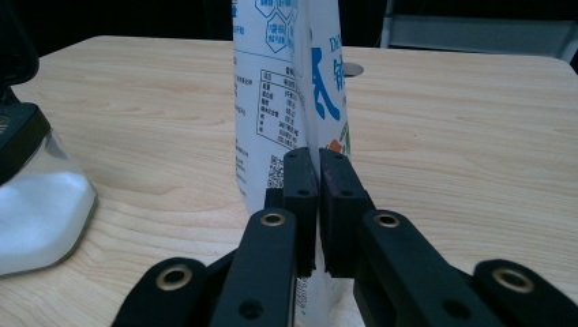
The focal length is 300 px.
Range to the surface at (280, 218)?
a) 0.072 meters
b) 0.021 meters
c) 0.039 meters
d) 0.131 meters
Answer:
a
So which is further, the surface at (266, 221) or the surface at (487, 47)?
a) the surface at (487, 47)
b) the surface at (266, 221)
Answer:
a
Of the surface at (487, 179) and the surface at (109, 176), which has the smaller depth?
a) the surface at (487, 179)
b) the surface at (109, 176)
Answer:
a
